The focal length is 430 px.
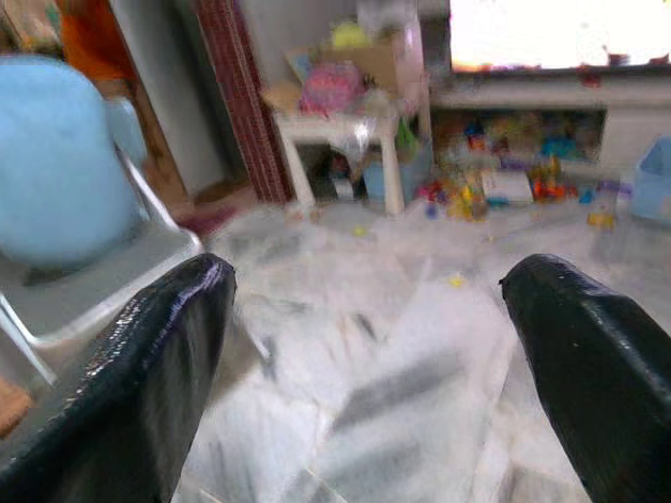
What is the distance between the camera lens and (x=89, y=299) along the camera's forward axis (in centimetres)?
91.9

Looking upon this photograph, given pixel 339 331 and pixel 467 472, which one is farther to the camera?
pixel 339 331

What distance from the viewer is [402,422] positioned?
0.981 metres

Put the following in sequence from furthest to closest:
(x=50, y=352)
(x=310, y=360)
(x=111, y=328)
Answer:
(x=310, y=360) → (x=50, y=352) → (x=111, y=328)

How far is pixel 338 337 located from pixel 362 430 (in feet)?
0.954

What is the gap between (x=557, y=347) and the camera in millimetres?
81

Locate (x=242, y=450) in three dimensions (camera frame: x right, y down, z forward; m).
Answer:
(-0.216, 0.461, 1.004)

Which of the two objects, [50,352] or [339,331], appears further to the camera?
[339,331]

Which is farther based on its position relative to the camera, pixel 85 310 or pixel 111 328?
pixel 85 310

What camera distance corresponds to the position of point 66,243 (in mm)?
967

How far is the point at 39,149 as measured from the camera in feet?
3.097

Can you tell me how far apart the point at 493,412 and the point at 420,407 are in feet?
0.531

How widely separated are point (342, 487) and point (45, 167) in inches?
37.05

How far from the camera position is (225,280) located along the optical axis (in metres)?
0.094

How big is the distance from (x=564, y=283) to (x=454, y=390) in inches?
40.05

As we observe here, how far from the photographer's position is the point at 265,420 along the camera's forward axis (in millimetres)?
1055

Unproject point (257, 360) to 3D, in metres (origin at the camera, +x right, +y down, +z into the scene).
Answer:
(-0.219, 0.305, 1.213)

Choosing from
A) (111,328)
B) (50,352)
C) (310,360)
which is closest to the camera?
(111,328)

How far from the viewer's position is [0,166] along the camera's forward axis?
0.917 metres

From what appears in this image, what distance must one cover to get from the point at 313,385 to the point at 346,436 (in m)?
0.169

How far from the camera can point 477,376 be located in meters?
1.036

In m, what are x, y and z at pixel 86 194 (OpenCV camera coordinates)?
(-0.570, -0.131, 0.984)

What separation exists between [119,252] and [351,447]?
71.1 cm
